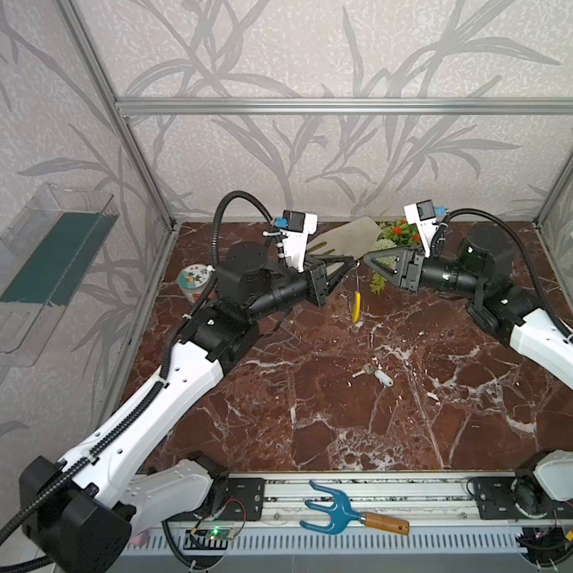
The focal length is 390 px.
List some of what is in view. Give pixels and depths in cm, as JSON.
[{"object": "white pot with flowers", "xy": [395, 234], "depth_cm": 99.6}, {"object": "beige gardening glove", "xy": [353, 237], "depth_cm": 119.5}]
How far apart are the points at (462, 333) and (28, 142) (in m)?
1.008
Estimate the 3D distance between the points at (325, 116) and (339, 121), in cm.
4.0
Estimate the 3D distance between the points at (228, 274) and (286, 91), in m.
0.631
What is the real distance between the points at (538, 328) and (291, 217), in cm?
37.9
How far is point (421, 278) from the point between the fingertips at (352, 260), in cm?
11.9
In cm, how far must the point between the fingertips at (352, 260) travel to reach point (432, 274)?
13.5
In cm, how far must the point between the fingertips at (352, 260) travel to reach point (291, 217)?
13.9
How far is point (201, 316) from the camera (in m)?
0.536
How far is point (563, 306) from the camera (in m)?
1.047
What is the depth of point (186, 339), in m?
0.510
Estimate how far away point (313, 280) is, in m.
0.579
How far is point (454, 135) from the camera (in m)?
1.068
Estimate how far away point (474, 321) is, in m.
0.596
